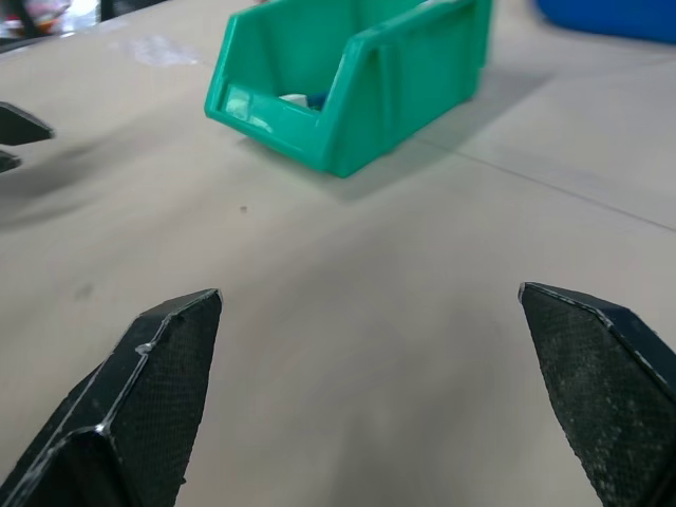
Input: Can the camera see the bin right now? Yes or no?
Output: yes
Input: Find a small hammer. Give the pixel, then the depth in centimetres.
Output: The camera can't see the small hammer from here.
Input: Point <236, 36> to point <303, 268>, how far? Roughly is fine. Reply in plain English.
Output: About 16 centimetres apart.
